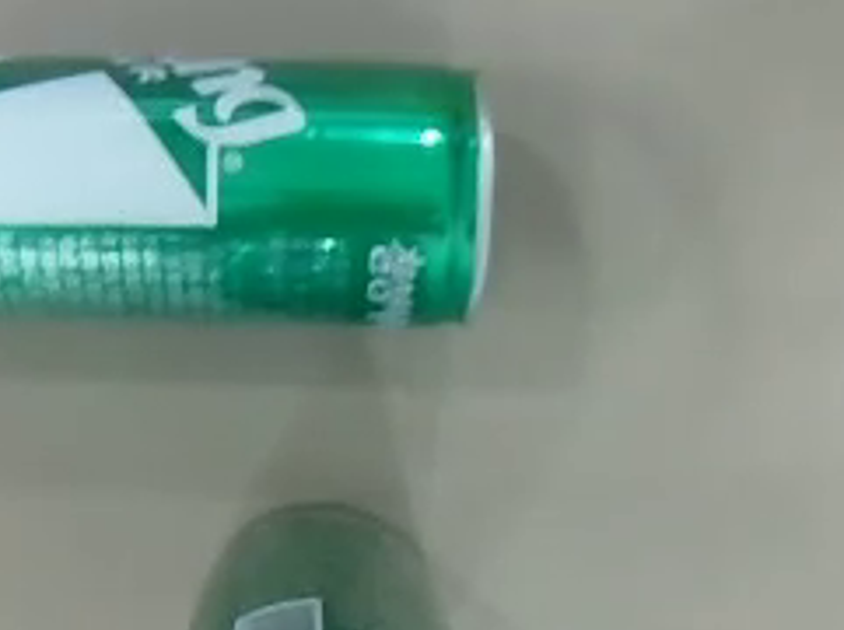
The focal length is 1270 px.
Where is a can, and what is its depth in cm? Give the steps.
Pixel: (71, 187)
Edges: (133, 311), (138, 59)
Apparent size = √((138 − 133)² + (311 − 59)²) = 252 px
Physical size ≈ 4.8 cm
Depth = focal length × physical size ÷ apparent size = 1270 × 4.8 ÷ 252 = 24.2 cm
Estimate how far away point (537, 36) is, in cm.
26.6
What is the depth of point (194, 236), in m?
0.229
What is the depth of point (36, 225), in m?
0.229
